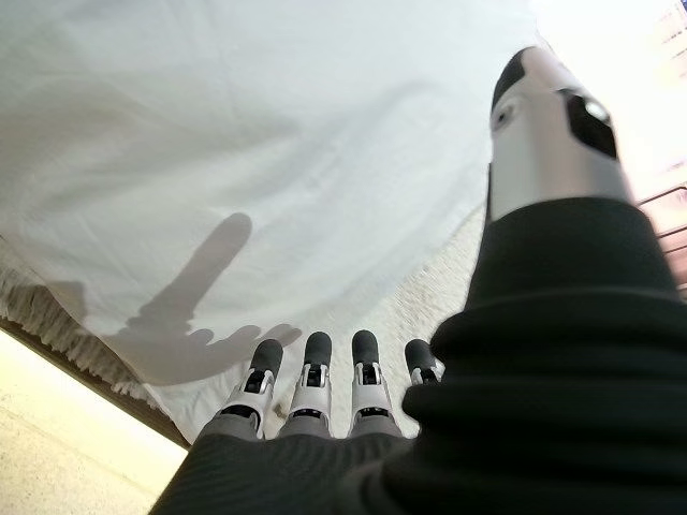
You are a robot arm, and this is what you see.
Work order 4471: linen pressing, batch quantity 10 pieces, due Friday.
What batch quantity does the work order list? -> 10 pieces
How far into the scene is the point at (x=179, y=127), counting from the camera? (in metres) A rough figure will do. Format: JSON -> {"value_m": 0.18}
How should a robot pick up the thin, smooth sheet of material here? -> Pinch a loose edge or fold gently between thumb and fingers and lift slowly so it doesn't snag or tear.
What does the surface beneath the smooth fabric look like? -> It is a cream-coloured, rough-textured, fluffy-looking material.
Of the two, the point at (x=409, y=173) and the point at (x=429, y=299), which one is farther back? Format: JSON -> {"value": "point at (x=429, y=299)"}
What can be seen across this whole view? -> A black and silver robotic hand reaches in from the bottom edge, with its thumb looming large on the right. Beyond it, a smooth white cloth is spread over a rougher, cream-coloured surface, and the hand casts a shadow on the cloth. Bright light washes out the upper right corner, where some thin dark bars are also visible.
